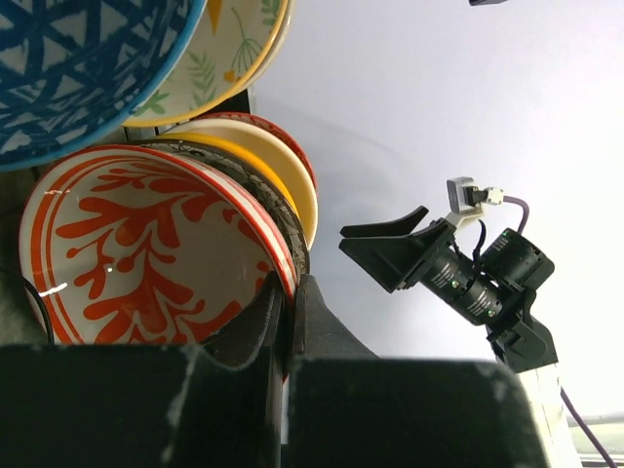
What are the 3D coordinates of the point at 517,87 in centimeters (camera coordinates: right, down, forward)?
(35.9, -25.9, 65.6)

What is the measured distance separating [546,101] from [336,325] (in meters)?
0.744

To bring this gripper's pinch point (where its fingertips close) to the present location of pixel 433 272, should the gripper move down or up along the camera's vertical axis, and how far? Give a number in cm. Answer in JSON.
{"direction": "down", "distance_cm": 2.5}

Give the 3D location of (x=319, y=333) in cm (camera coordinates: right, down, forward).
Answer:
(0.2, 2.2, 8.6)

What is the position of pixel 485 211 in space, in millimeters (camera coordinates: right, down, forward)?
(207, -30, 451)

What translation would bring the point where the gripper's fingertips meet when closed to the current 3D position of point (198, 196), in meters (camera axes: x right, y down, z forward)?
(-0.043, -0.035, 0.018)

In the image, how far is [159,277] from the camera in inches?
7.20

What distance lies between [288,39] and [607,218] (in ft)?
2.230

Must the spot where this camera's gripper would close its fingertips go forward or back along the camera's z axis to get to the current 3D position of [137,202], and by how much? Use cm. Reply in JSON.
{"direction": "forward", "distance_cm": 1.9}

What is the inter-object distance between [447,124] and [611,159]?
0.307m

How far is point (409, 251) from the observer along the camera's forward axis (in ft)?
1.406

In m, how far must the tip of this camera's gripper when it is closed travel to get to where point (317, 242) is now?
0.613

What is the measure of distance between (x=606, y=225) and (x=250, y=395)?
2.895 ft

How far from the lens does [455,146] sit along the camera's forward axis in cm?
69.3

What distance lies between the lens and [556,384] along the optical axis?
0.473 m

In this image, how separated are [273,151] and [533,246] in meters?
0.372

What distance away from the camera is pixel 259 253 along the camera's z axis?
0.168m

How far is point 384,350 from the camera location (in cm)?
82.8

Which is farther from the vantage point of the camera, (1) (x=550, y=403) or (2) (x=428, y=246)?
(1) (x=550, y=403)

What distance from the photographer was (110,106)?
0.262 ft

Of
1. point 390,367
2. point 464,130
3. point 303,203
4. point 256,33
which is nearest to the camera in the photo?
point 390,367

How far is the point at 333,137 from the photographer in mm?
699

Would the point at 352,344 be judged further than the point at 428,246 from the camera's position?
No

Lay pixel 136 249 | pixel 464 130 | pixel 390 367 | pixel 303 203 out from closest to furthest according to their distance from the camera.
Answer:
1. pixel 390 367
2. pixel 136 249
3. pixel 303 203
4. pixel 464 130

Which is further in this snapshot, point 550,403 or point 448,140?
point 448,140

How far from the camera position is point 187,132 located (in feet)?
0.679

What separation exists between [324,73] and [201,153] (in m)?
0.568
